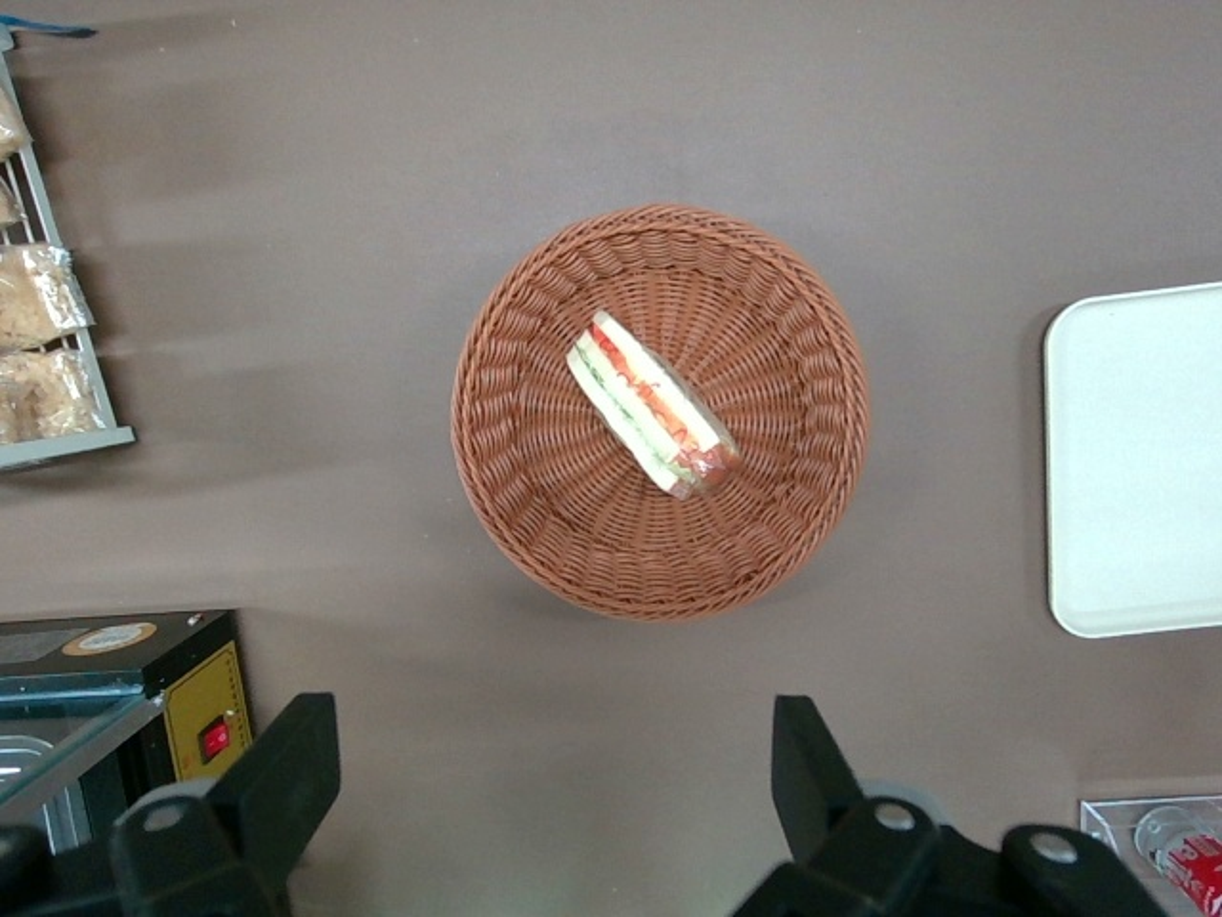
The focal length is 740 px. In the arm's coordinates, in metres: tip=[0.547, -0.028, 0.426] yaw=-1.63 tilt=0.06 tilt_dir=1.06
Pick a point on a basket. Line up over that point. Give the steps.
Basket: at (707, 287)
Going straight down, the gripper lands at: (625, 461)
Error right in the image ≈ 0.061 m
Error up in the image ≈ 0.129 m
Image right, in the arm's axes = (cos(yaw), sin(yaw)) = (cos(-1.63), sin(-1.63)) = (-0.059, -0.998)
Image up, in the arm's axes = (-sin(yaw), cos(yaw)) = (0.998, -0.059)
Move = error right × image right + error up × image up = 0.061 × (-0.059, -0.998) + 0.129 × (0.998, -0.059) = (0.125, -0.068) m
New position = tip + move = (0.547, -0.028) + (0.125, -0.068) = (0.672, -0.096) m
Distance to move = √(0.125² + (-0.068)²) = 0.142 m
Already lined up (within 0.02 m)? 0.142 ≥ 0.02, so no
